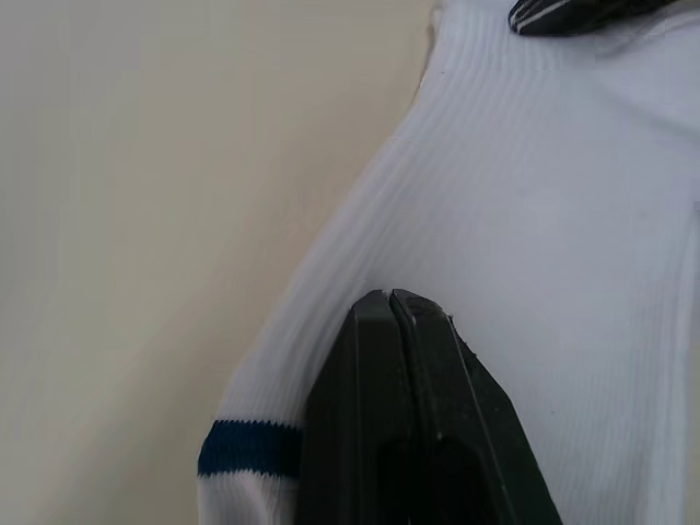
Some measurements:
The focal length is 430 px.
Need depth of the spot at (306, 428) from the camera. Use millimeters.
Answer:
62 mm
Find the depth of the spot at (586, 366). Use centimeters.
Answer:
9.3 cm
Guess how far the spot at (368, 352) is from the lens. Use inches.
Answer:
2.6 in
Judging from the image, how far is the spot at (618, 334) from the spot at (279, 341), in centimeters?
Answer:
7.6 cm
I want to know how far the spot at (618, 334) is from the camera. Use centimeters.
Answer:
9.7 cm
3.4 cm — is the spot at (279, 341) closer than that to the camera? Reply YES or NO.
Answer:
NO
